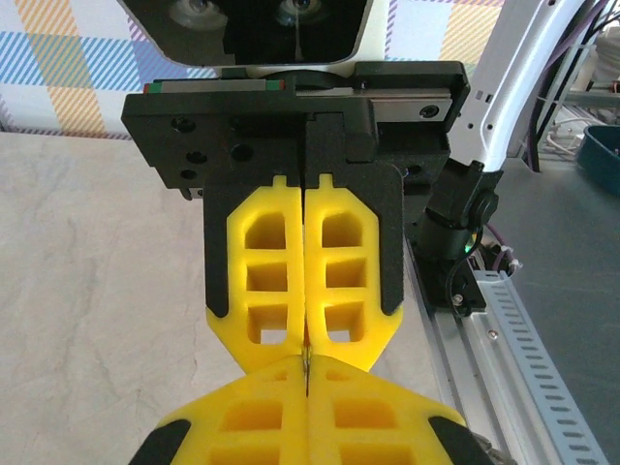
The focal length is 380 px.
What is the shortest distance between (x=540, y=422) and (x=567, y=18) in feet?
1.163

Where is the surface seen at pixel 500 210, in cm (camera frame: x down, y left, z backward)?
(-3.6, -30.9, -59.6)

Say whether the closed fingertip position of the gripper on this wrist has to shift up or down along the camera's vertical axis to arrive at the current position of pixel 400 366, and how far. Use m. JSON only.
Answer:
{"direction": "down", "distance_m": 0.097}

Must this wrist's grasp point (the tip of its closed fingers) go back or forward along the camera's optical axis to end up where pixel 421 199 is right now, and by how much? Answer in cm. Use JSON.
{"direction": "forward", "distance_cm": 5.5}

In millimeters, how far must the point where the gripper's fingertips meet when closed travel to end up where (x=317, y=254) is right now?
31

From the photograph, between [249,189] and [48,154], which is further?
[48,154]

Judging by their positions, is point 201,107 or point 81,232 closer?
point 201,107

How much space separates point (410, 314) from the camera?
43.0 centimetres

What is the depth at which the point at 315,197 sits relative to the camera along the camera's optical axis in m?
0.100

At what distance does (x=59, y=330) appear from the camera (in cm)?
38.5

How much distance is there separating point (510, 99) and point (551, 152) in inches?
20.17

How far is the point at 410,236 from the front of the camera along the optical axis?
0.497 m

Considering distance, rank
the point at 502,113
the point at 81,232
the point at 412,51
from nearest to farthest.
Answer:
the point at 502,113 → the point at 81,232 → the point at 412,51

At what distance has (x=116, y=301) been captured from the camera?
418 millimetres

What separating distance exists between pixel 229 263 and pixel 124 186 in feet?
1.838

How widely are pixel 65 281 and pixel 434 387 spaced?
16.45 inches

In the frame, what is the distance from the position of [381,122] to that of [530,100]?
2.280 feet

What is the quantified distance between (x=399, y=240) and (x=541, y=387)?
1.222 ft

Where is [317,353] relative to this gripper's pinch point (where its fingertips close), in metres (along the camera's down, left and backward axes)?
(-0.005, -0.002, -0.003)

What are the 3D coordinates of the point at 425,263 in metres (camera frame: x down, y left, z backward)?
(0.037, -0.152, -0.477)

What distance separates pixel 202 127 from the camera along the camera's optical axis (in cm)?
10.8

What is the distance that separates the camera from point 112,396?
33.8 cm

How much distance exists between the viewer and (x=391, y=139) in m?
0.132

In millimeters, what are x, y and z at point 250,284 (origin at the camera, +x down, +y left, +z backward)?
(13, 14, -102)

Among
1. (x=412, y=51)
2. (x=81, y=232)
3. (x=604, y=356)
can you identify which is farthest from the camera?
(x=412, y=51)

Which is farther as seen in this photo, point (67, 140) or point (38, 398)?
point (67, 140)

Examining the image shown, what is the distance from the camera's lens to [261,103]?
10.4cm
